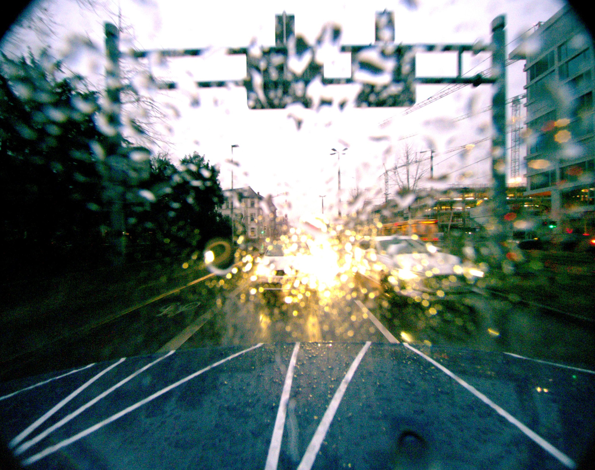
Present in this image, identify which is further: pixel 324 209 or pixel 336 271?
pixel 324 209

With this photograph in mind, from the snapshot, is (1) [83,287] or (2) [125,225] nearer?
(1) [83,287]

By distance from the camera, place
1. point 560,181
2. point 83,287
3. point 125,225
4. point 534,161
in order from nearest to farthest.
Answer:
point 83,287 < point 125,225 < point 560,181 < point 534,161

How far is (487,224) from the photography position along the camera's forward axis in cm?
5290

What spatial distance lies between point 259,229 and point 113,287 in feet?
172

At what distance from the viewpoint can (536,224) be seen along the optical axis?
51.5 meters

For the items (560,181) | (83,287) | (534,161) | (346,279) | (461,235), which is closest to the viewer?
(83,287)

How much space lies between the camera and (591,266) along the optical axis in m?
8.58

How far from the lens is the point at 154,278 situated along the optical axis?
674cm

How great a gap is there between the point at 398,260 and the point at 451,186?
77.8 metres

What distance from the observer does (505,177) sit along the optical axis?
5777 millimetres

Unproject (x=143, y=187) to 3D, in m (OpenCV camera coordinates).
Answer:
(-4.64, -1.48, 6.24)

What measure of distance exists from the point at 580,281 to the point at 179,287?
12582 millimetres

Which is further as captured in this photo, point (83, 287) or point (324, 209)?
point (324, 209)

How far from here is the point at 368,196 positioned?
66.2 ft

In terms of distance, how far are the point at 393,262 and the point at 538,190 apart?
48.0 meters

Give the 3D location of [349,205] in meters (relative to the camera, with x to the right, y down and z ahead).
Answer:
(5.31, -3.28, 21.89)

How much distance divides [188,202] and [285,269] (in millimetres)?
9011

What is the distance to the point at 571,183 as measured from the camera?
30.3 meters

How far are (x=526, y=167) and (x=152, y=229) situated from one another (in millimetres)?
55032

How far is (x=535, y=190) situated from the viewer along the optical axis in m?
35.0

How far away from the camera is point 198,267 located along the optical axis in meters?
9.72

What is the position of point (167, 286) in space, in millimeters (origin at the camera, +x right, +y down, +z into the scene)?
(-4532, 1696, 7216)
